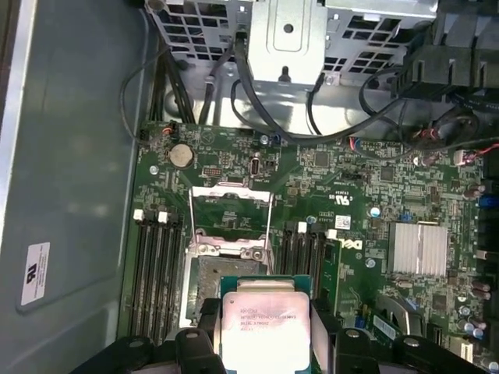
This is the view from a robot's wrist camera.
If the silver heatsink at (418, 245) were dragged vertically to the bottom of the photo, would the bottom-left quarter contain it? No.
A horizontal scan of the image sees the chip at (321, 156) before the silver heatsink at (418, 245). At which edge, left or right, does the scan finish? Right.
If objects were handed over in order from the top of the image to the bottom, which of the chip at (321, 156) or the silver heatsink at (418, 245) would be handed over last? The silver heatsink.
